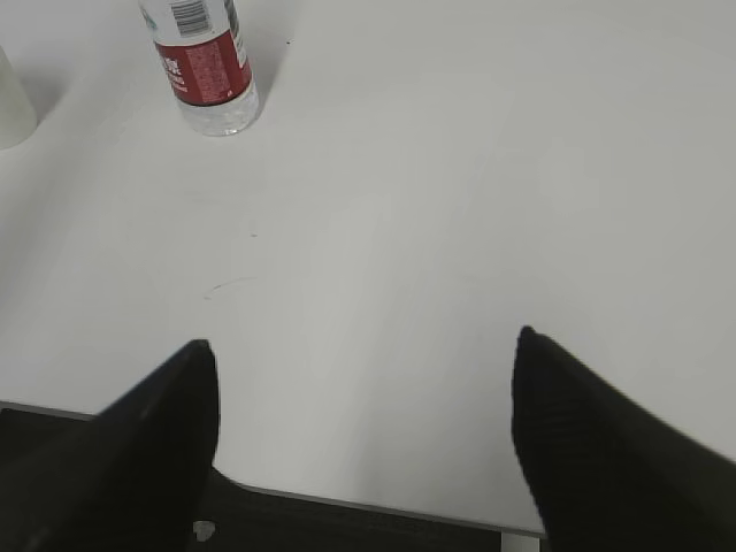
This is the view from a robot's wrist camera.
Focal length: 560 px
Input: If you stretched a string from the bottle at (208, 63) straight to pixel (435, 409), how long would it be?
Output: Roughly 27.8 cm
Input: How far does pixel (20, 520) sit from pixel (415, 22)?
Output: Roughly 54.0 cm
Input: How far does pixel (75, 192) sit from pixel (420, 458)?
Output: Roughly 31.7 cm
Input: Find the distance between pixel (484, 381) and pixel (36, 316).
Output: Roughly 28.7 cm
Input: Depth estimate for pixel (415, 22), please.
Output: Roughly 53.5 cm
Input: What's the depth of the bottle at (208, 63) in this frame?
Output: Roughly 39.6 cm
